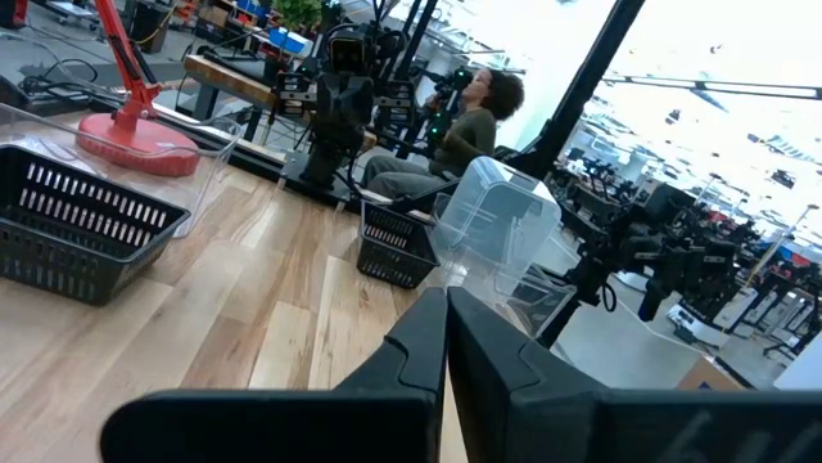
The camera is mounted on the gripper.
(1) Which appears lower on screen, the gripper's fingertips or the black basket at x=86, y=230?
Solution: the gripper's fingertips
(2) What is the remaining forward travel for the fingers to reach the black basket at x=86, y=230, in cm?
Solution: about 26.8cm
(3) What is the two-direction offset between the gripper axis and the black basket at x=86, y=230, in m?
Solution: left 0.319m; down 0.073m
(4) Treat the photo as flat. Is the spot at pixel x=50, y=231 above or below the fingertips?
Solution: above
